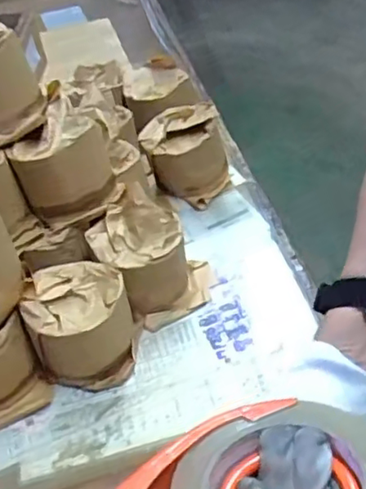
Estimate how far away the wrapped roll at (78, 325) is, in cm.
58.6
